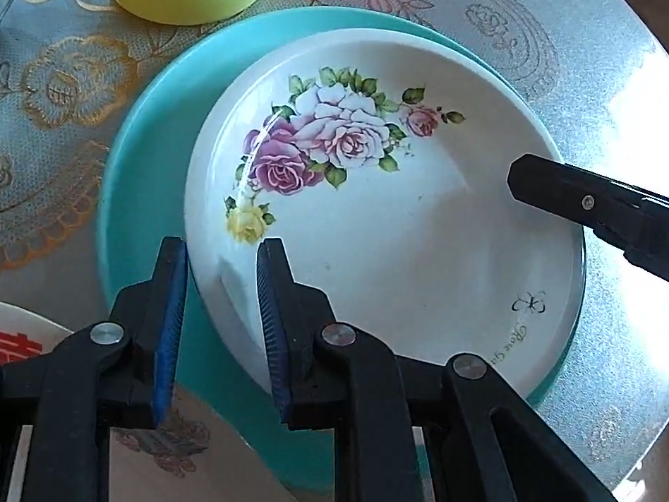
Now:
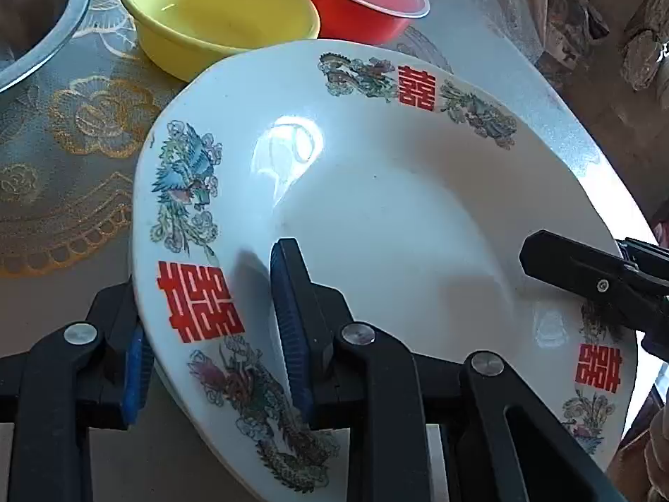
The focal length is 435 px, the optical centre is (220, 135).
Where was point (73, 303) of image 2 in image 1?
[50, 292]
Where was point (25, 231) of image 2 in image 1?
[3, 223]
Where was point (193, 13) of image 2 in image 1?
out of view
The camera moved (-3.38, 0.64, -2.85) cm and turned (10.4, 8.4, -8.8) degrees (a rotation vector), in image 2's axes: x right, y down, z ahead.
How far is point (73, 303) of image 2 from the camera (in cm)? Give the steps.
Same point in image 1: (50, 292)
Lens distortion: too large to triangulate
Depth by eye ≈ 14.6 cm
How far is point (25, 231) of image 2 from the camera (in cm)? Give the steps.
Same point in image 1: (3, 223)
Lens distortion: too large to triangulate
Depth by eye ≈ 15.9 cm
